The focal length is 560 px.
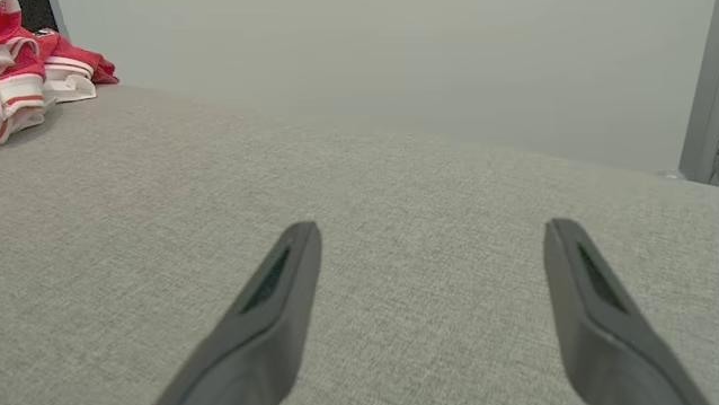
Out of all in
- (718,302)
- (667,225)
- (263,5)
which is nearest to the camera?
(718,302)

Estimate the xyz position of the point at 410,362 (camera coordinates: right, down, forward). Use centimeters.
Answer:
(1.7, 5.1, 18.5)

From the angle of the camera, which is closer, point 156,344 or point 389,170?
point 156,344

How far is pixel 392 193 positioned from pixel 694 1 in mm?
385

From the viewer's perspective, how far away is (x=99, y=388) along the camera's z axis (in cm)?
18.7

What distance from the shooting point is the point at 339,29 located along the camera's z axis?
68.3cm

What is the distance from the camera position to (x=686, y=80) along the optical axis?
0.50 metres

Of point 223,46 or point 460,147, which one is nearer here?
point 460,147

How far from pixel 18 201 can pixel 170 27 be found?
605 mm

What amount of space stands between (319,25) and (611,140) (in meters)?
0.38

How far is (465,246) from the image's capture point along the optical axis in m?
0.24

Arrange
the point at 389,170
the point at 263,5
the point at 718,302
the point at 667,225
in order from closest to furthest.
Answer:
the point at 718,302 < the point at 667,225 < the point at 389,170 < the point at 263,5

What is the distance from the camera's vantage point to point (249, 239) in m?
0.25

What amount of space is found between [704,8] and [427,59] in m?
0.29

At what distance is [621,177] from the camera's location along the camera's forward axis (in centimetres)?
30.2

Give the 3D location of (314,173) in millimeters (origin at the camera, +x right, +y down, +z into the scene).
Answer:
(-24, -16, 312)

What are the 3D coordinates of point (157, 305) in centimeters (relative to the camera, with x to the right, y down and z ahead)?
(-7.3, 3.7, 21.9)

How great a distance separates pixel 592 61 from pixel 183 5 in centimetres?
56.9

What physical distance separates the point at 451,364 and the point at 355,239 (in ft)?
0.26

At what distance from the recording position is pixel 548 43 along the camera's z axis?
1.821ft

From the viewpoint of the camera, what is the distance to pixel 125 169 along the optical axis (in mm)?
329

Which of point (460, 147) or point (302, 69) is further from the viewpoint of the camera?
point (302, 69)

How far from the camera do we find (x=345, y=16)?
0.67 metres
